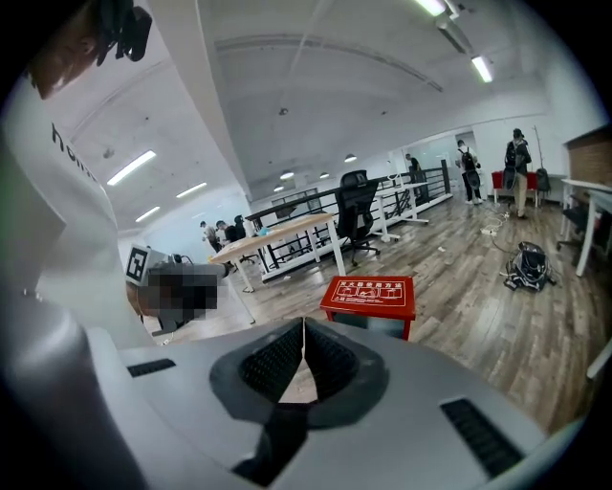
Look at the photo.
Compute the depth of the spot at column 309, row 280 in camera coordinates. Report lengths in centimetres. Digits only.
180.8
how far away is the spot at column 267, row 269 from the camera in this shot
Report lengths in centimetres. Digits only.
222.2
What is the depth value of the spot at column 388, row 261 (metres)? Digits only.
1.609
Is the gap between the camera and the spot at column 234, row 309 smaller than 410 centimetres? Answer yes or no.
Yes
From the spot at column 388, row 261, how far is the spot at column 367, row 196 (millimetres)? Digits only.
813
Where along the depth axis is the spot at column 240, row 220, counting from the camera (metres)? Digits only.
3.159
